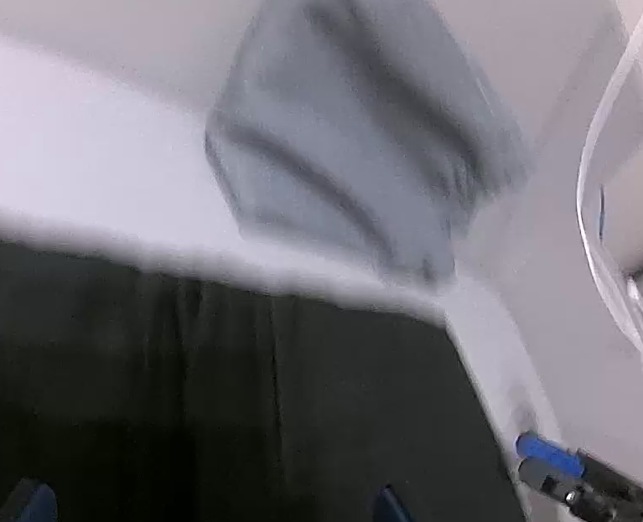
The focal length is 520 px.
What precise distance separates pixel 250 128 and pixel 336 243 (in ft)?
0.380

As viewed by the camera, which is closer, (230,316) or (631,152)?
(230,316)

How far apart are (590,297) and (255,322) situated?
2.168 ft

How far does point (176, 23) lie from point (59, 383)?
30.5 centimetres

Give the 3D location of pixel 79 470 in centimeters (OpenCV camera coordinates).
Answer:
(-8.3, 7.1, 15.4)

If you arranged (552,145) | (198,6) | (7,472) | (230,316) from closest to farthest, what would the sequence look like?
(7,472) < (230,316) < (198,6) < (552,145)

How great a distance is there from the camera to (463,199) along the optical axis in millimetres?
511

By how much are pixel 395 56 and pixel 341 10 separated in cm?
5.8

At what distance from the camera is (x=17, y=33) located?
12.34 inches

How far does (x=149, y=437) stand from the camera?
18.5 centimetres

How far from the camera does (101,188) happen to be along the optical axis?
10.43 inches

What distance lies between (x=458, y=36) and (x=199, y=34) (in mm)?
249

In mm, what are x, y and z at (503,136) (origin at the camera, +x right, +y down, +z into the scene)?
(172, -120, 458)

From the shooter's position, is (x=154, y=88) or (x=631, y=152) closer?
(x=154, y=88)

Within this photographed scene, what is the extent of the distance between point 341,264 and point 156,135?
17.6 centimetres

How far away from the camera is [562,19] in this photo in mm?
490

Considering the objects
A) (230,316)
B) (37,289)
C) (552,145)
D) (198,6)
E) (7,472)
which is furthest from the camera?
(552,145)

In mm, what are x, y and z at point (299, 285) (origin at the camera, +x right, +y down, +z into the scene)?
(-15, 16, 348)

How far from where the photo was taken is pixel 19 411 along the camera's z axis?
15.1cm

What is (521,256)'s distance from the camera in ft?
2.622

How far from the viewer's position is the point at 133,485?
16.7 centimetres

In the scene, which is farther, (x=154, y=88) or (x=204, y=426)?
(x=154, y=88)

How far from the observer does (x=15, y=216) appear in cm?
20.9
